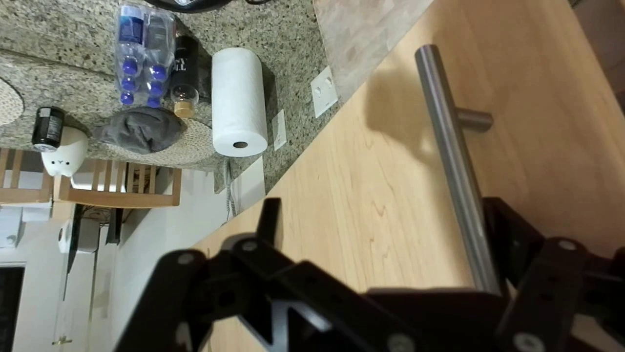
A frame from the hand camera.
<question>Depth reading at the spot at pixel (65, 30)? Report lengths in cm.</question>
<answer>~93.2 centimeters.</answer>
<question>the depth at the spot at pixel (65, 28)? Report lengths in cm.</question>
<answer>~92.6 centimeters.</answer>
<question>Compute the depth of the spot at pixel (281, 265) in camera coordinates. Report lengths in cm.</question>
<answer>~10.2 centimeters.</answer>
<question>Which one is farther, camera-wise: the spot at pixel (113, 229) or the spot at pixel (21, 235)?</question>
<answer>The spot at pixel (21, 235).</answer>
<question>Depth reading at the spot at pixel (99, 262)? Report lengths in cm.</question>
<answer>~363.5 centimeters.</answer>
